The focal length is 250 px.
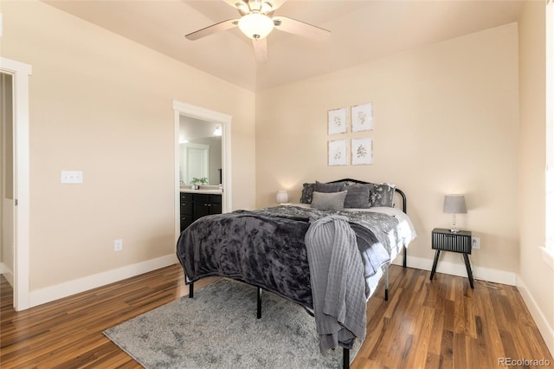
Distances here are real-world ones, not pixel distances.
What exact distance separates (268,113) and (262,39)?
2481 mm

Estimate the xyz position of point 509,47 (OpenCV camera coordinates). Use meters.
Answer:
(2.56, -1.51, 2.81)

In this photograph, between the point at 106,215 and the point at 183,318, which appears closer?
the point at 183,318

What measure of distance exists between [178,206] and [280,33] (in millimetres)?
2734

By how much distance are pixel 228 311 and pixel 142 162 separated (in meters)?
2.14

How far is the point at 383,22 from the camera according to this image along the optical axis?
296cm

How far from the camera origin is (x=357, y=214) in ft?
8.87

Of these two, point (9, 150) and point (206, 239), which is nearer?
point (206, 239)

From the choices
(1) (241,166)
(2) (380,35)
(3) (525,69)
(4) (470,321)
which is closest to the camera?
(4) (470,321)

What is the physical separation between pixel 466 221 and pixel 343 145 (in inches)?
72.5

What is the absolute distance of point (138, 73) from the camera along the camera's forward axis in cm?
318

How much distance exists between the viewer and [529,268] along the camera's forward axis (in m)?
2.31

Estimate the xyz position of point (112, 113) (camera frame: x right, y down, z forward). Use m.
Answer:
(-1.89, -0.82, 2.94)

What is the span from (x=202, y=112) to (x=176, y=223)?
67.5 inches

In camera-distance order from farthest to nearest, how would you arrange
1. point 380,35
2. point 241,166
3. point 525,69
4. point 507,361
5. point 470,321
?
1. point 241,166
2. point 380,35
3. point 525,69
4. point 470,321
5. point 507,361

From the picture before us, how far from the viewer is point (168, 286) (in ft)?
9.20

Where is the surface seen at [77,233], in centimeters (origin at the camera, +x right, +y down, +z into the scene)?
(-210, 51, 268)

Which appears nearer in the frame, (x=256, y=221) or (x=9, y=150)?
(x=256, y=221)

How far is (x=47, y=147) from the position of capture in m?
2.47

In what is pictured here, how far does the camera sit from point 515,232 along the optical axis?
2.80 m

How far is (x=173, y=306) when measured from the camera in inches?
91.7

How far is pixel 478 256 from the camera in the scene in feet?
9.82

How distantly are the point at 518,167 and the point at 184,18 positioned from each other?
4.01 meters
